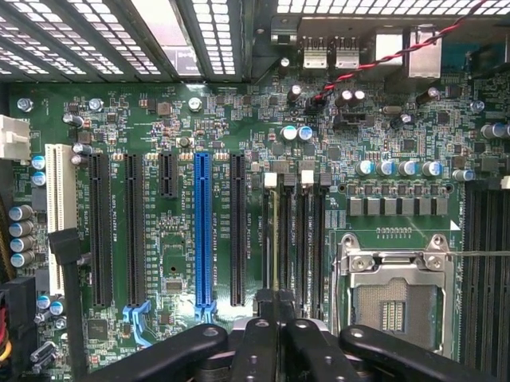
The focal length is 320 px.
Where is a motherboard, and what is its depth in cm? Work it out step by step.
Position in the image: (205, 195)
Opposite edges: (35, 232), (464, 214)
Apparent span = sqrt((464 - 35)**2 + (232 - 214)**2) = 429 px
Real span ~ 26.3 cm
Distance = focal length * real span / apparent span = 320 * 26.3 / 429 = 19.6 cm
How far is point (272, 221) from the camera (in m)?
0.19
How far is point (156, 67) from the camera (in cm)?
16.3
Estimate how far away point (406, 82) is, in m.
0.17
